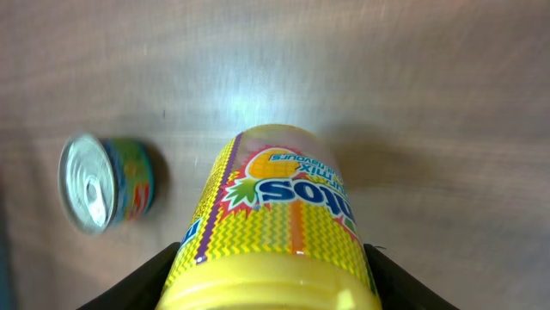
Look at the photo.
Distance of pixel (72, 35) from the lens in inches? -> approximately 10.2 in
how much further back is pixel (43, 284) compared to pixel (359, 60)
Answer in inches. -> approximately 7.1 in
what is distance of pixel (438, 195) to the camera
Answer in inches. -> approximately 5.0 in
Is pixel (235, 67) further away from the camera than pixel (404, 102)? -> yes
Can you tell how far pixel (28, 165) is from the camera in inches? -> approximately 12.5 in
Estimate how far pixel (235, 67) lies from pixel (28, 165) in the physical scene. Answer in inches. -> approximately 11.9 in
